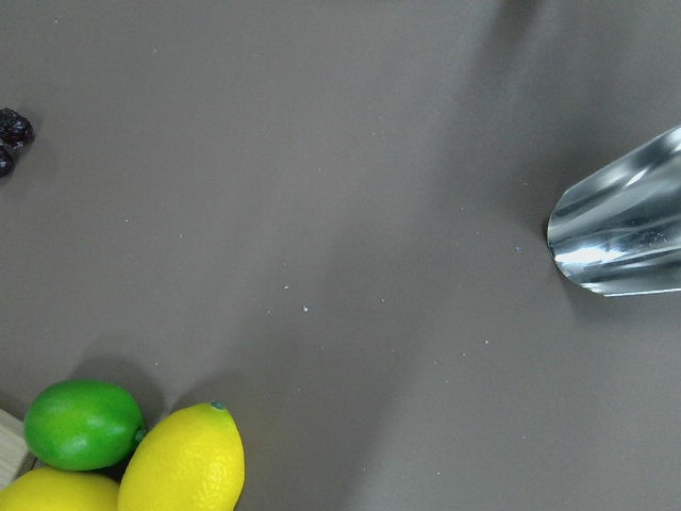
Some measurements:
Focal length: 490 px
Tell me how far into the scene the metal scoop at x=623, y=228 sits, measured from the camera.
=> 11.6 inches
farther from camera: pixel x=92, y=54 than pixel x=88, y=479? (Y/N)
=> Y
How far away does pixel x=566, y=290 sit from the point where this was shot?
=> 12.2 inches
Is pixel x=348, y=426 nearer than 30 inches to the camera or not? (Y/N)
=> Y
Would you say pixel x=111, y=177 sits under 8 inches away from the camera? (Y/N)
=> N
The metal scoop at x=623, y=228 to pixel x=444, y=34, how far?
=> 6.8 inches
